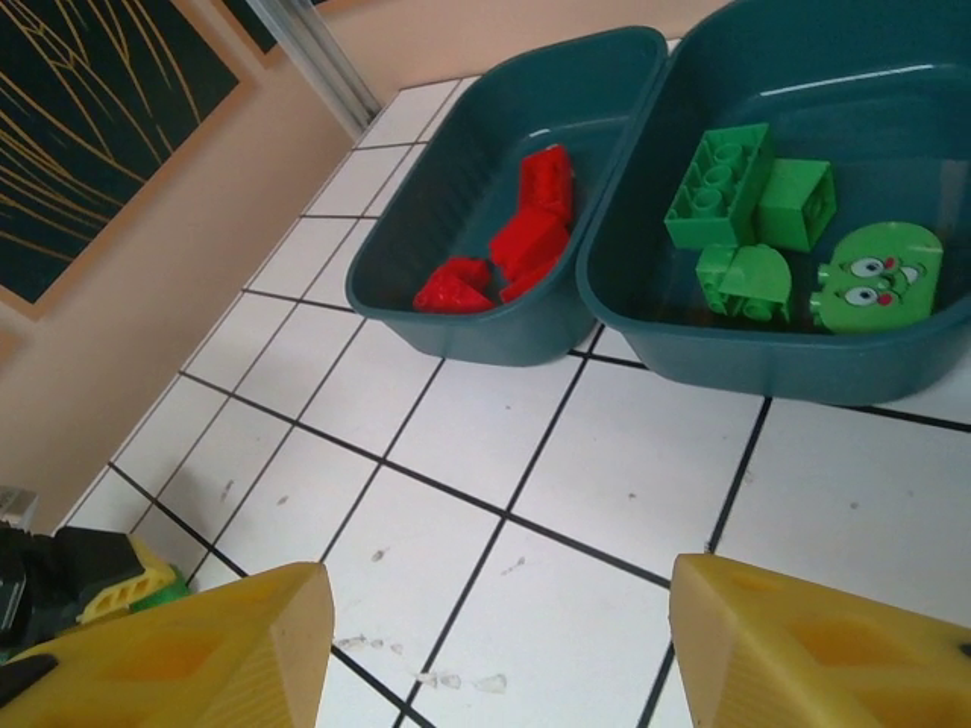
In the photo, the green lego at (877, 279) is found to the right of the gripper.
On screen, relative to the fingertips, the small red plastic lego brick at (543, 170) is higher.
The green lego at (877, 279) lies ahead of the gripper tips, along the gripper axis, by 16.7 centimeters.
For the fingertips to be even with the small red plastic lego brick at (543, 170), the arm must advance 36.9 centimeters.
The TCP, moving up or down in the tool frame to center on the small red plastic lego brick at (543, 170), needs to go 1.1 centimeters up.
